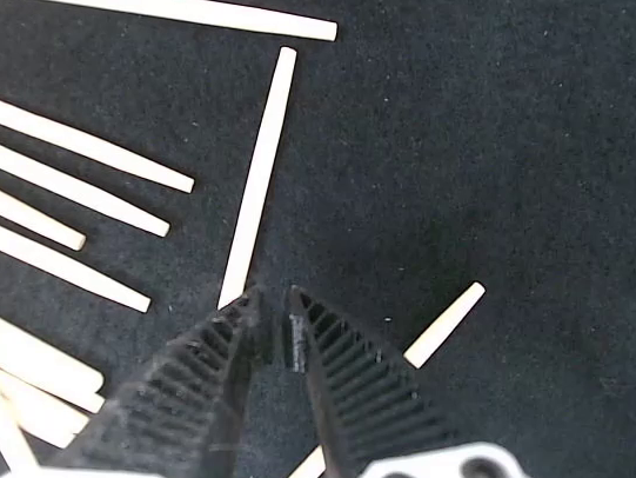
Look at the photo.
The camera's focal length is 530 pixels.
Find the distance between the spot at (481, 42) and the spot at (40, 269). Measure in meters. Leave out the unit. 0.148
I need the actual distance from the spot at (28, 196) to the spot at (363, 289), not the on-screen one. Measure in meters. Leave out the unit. 0.103
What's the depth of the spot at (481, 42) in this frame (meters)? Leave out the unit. 0.162
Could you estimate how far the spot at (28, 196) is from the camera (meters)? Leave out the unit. 0.156
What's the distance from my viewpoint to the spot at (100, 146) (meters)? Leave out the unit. 0.155
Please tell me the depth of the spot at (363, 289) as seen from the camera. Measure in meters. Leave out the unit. 0.164
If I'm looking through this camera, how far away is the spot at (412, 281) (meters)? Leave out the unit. 0.165
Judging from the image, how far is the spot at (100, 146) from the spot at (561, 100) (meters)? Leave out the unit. 0.139
